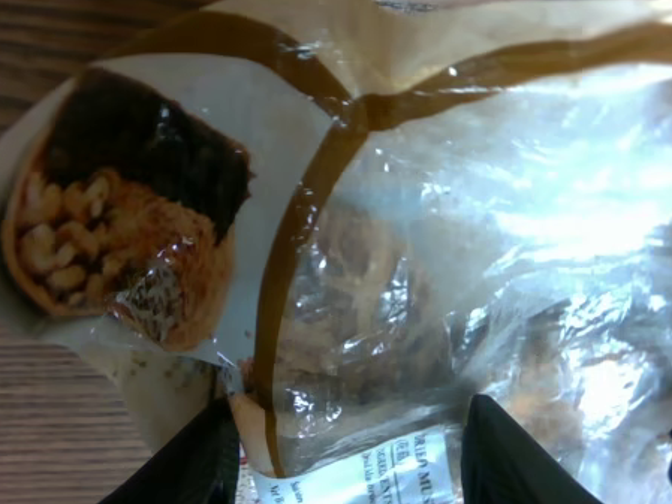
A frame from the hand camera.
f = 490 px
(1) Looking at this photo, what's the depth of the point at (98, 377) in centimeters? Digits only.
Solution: 11.1
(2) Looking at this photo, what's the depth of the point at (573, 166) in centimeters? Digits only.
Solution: 9.5
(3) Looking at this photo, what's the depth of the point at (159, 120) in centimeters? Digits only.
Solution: 8.2
